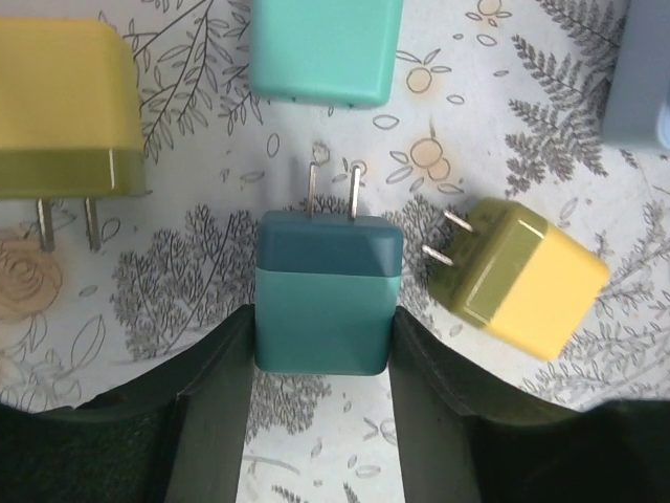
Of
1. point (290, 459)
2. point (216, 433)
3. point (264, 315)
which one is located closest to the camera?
point (216, 433)

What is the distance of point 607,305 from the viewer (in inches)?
7.11

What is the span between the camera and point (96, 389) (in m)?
0.155

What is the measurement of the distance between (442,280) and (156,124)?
0.108m

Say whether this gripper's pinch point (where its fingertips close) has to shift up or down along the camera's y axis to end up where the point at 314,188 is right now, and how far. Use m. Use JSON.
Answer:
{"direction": "up", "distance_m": 0.042}

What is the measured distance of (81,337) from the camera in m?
0.151

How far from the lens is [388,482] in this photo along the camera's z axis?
0.181 metres

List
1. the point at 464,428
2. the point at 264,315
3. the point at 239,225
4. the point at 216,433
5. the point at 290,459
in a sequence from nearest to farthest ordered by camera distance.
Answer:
the point at 464,428 → the point at 216,433 → the point at 264,315 → the point at 239,225 → the point at 290,459

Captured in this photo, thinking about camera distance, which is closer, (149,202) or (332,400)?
(149,202)

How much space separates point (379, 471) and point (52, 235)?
0.145 metres

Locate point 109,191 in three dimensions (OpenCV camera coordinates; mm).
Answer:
(-61, -16, 120)

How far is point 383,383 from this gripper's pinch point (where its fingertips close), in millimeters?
44

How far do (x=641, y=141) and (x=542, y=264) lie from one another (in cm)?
5.3

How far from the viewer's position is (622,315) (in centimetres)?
18.3

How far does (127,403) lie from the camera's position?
0.069 meters

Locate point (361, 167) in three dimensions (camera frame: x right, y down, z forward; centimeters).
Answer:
(0.9, -2.9, 15.4)

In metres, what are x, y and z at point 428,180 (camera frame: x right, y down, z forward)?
(0.033, -0.025, 0.159)

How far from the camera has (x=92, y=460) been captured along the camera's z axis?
0.049m

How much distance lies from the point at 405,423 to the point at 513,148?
105mm

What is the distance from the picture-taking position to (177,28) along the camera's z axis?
137mm

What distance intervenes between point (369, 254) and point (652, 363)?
0.150 meters

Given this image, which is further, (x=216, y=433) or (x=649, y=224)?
(x=649, y=224)

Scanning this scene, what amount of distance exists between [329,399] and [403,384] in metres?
0.063

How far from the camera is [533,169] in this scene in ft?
0.538

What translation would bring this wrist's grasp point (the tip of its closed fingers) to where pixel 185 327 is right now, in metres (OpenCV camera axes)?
(-0.048, 0.006, 0.006)

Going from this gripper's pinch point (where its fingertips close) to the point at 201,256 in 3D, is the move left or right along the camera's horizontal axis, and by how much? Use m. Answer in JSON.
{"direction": "left", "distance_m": 0.042}

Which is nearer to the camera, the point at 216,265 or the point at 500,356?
the point at 216,265
